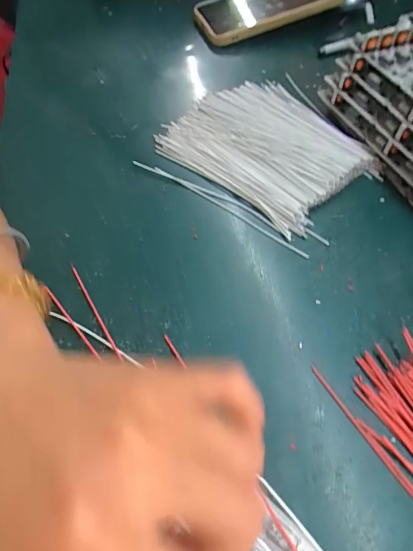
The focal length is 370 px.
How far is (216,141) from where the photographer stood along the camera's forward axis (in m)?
0.300

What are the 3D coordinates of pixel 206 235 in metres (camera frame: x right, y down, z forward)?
(0.000, -0.028, 0.261)

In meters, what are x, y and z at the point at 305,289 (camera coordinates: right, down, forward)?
(0.064, 0.009, 0.236)

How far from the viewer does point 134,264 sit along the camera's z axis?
250 mm

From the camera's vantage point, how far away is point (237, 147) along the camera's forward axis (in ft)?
0.964

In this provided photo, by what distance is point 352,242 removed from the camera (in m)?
0.256

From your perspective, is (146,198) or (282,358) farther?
(146,198)

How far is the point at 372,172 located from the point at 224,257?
14.5cm

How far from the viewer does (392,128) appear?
275mm

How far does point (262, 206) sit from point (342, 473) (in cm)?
17.5

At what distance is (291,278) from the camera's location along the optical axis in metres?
0.241

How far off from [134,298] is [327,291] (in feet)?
0.408

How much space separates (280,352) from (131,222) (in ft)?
0.465

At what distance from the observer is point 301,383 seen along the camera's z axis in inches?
8.08

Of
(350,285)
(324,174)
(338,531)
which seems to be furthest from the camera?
(324,174)

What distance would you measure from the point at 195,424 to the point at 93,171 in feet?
0.800

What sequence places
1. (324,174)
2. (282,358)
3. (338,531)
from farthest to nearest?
(324,174) → (282,358) → (338,531)

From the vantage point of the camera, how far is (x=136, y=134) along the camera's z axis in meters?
0.315

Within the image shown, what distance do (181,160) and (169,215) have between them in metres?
0.057

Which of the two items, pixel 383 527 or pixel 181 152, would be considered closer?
pixel 383 527

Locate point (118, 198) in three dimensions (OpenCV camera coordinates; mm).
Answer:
(-69, -60, 288)

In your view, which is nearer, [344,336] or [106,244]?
[344,336]

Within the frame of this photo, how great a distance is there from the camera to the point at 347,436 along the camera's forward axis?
0.190 m
